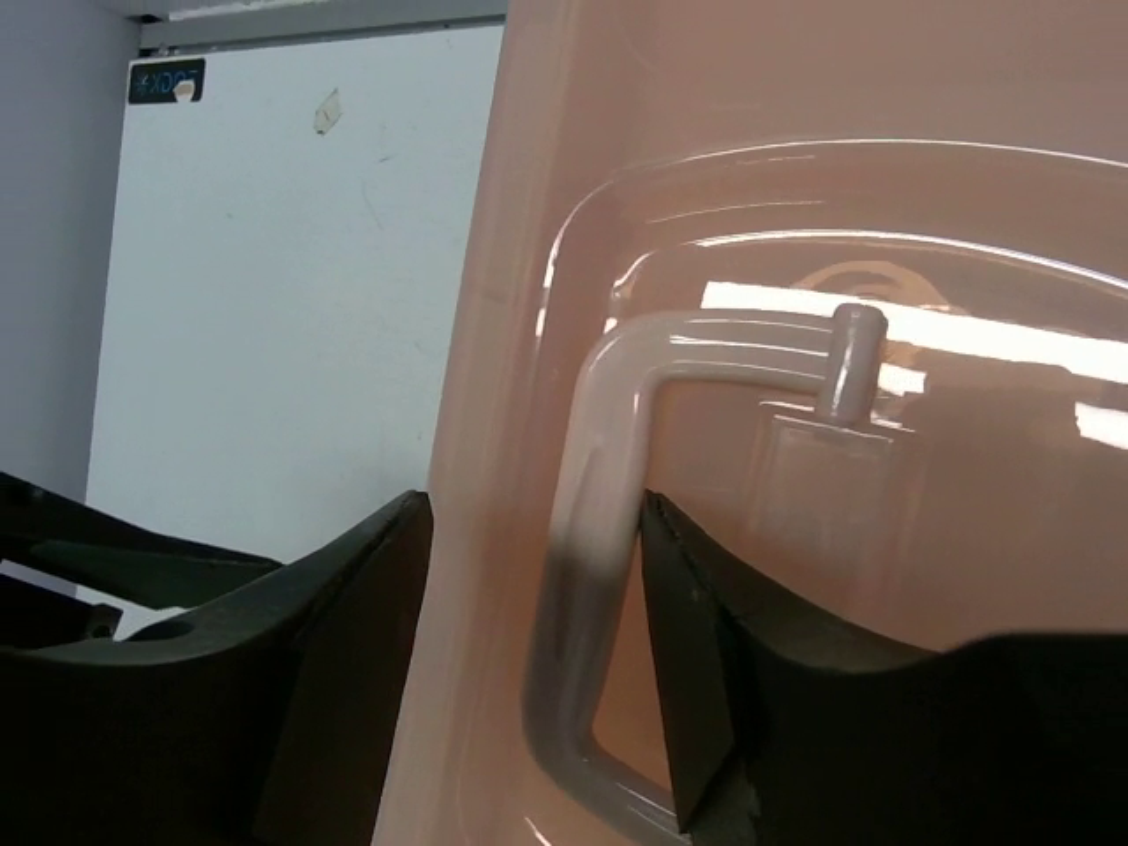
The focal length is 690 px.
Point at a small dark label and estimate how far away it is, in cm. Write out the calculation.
Position in the image: (168, 81)
Opposite edges: (165, 60), (168, 102)
Apparent size = √((168 - 165)² + (102 - 60)²) = 42 px
Real size ≈ 3.7 cm
Distance = focal length · real size / apparent size = 690 · 3.7 / 42 = 60.8 cm
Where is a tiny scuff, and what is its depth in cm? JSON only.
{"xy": [328, 110], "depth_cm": 48.4}
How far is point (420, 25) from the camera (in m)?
0.446
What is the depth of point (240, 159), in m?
0.534
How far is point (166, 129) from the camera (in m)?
0.582
